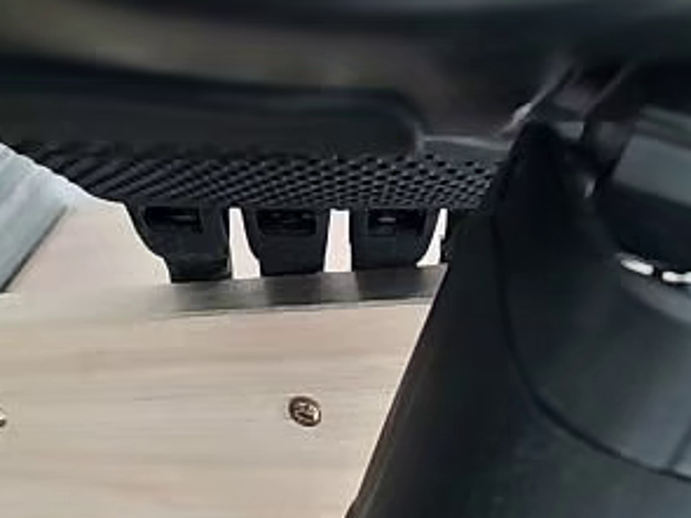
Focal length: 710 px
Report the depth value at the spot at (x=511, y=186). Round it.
6 centimetres

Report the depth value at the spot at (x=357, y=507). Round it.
7 centimetres

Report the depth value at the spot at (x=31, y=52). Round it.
6 centimetres

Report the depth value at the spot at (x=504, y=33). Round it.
6 centimetres

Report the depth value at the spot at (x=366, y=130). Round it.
7 centimetres

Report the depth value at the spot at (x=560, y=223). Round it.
6 centimetres

